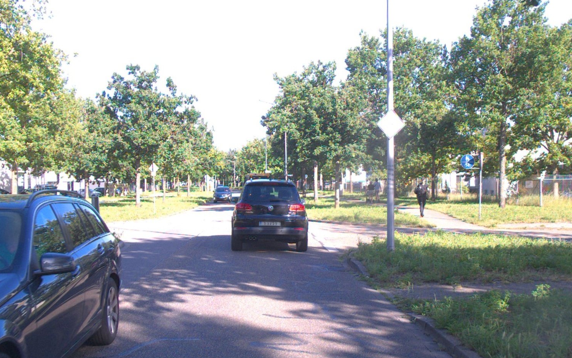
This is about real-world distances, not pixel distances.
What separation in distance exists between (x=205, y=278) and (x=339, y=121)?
24015 mm

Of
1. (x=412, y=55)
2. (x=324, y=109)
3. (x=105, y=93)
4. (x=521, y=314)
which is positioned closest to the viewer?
(x=521, y=314)

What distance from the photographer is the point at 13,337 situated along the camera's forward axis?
3.61m

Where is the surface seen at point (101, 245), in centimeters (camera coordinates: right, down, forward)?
(-177, 61, 591)

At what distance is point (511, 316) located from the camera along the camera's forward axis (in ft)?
20.6

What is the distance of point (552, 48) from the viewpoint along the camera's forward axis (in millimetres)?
28131

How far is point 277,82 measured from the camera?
47.0 m

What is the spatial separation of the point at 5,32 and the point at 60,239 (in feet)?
44.5

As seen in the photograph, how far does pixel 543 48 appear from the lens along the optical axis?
2864 centimetres

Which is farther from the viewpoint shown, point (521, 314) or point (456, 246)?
point (456, 246)

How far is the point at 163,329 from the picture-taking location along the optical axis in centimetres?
673

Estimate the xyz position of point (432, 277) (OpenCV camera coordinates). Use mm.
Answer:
(2342, 1500, 9882)

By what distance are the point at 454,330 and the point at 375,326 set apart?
1.07m

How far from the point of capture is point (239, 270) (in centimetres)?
1131

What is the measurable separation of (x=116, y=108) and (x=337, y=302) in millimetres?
35123

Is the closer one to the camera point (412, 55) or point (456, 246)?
point (456, 246)

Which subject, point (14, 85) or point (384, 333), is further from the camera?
point (14, 85)

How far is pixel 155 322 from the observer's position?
278 inches

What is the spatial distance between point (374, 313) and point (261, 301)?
63.1 inches

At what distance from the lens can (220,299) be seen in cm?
847

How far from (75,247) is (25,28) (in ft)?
41.4

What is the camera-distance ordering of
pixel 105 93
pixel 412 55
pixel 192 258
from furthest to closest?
pixel 412 55, pixel 105 93, pixel 192 258

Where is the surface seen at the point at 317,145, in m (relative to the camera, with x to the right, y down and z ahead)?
(1.76, -1.79, 34.52)
